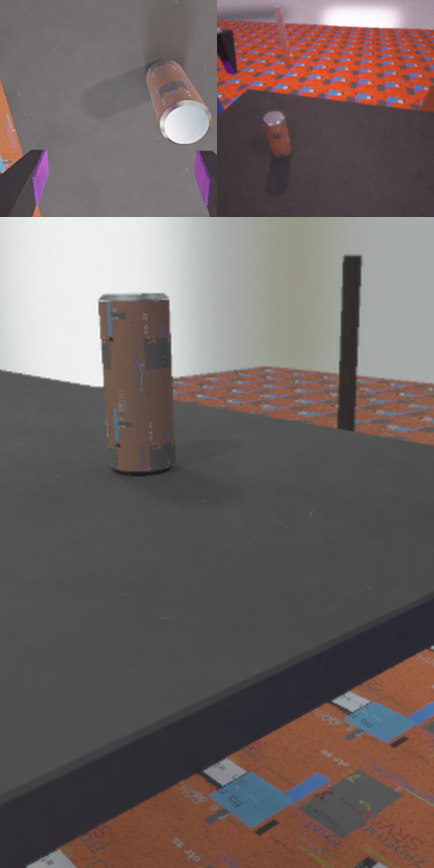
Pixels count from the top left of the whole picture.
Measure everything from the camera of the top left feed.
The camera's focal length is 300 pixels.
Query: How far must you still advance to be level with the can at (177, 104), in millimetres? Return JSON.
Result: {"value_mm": 123}
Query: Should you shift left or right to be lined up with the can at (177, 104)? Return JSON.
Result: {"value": "right"}
